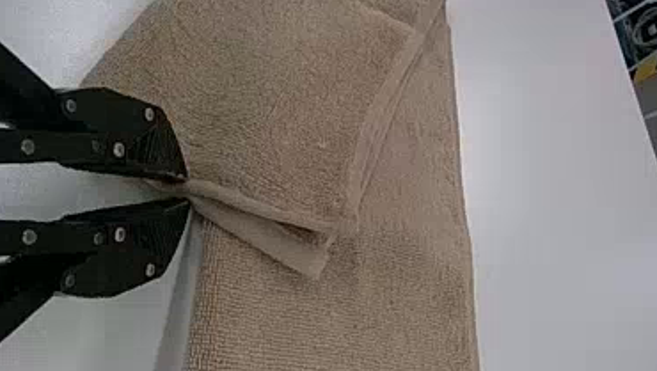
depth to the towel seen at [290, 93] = 9.4 inches
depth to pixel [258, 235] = 7.8 inches
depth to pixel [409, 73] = 11.5 inches
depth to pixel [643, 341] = 11.9 inches
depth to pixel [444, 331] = 8.9 inches
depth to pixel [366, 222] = 9.1 inches
